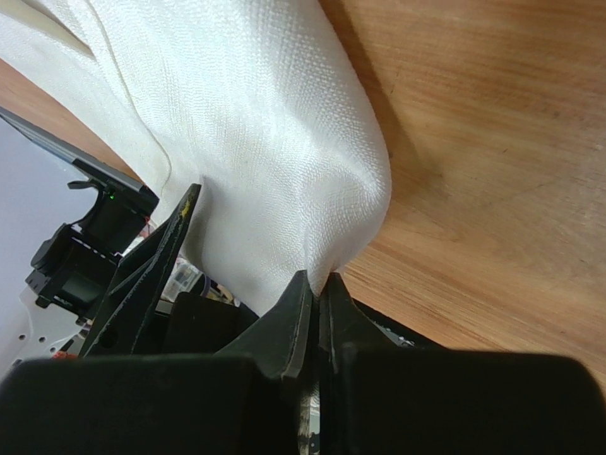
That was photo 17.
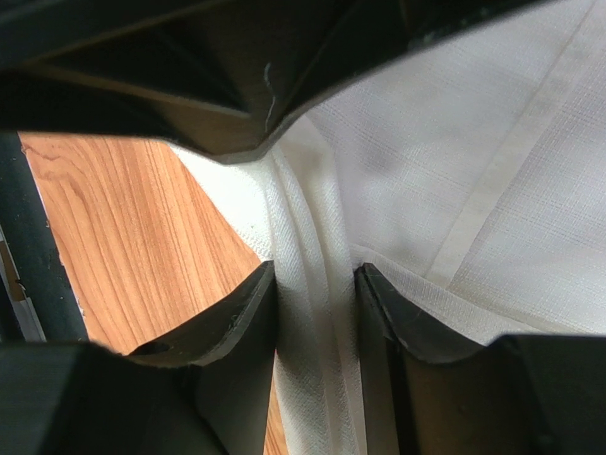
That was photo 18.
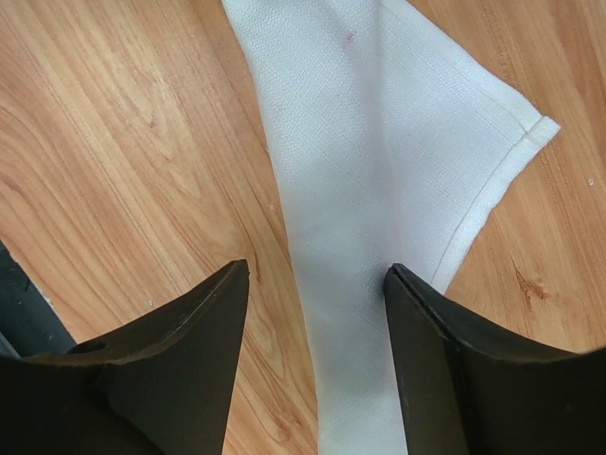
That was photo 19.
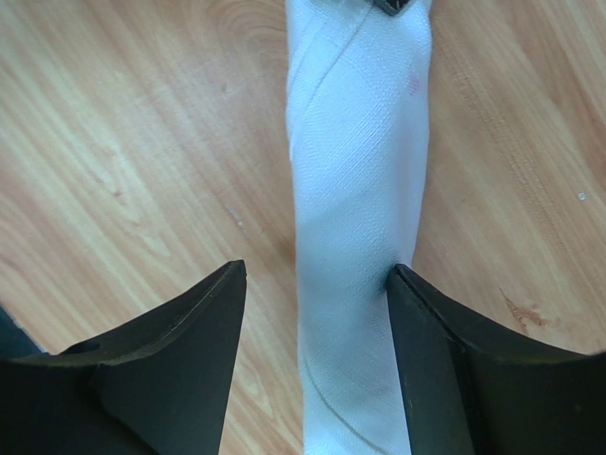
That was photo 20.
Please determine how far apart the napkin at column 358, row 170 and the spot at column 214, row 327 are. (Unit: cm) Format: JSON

{"value_cm": 7.1}

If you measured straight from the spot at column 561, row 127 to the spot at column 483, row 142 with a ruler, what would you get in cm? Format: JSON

{"value_cm": 3.3}

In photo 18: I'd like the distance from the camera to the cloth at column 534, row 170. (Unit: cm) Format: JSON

{"value_cm": 13.9}

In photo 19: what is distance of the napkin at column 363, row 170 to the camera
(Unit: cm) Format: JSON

{"value_cm": 17.5}

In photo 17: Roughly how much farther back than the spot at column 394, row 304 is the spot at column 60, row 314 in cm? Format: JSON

{"value_cm": 19.7}

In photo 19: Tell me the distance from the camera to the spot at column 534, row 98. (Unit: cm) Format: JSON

{"value_cm": 18.2}

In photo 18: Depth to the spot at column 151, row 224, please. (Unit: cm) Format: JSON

{"value_cm": 16.5}

